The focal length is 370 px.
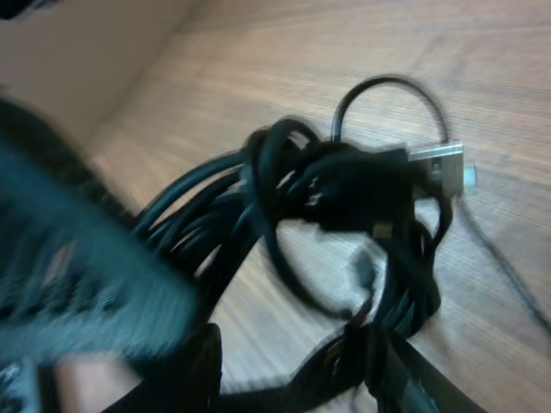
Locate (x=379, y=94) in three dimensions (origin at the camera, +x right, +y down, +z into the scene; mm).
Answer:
(85, -91, 297)

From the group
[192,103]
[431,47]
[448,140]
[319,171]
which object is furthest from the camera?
[192,103]

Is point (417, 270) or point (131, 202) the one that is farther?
point (131, 202)

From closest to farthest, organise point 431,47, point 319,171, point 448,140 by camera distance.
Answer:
point 319,171
point 448,140
point 431,47

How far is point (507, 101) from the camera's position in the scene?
222 millimetres

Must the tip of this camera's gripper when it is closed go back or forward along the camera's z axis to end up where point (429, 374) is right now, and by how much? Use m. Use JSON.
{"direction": "back", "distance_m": 0.030}

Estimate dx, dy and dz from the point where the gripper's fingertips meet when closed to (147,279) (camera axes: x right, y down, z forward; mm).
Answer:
(-34, -19, -11)

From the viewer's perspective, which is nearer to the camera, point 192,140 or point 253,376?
point 253,376

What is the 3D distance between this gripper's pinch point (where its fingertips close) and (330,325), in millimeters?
139

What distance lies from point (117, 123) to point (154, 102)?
0.112 m

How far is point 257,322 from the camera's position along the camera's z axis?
26.1 centimetres

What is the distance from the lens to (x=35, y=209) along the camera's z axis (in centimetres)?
7.8

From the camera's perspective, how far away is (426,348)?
0.184 metres

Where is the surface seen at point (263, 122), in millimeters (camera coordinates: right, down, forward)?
(-12, -86, 383)

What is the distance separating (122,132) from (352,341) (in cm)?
61.9

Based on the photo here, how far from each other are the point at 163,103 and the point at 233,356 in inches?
17.51

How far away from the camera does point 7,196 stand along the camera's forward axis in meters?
0.078

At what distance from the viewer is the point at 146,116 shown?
1.999ft

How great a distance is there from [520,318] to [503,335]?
11 millimetres

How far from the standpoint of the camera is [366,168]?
10.4cm

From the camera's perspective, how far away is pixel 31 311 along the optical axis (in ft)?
0.264

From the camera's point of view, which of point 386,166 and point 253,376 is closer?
point 386,166

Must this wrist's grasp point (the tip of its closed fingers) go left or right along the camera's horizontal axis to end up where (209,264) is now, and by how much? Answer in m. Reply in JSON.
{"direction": "left", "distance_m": 0.022}

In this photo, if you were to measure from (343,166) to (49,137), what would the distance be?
0.078 metres

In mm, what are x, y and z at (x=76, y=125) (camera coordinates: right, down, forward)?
(-372, -152, 719)

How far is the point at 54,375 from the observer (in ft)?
1.271

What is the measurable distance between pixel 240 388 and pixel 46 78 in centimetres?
66.2
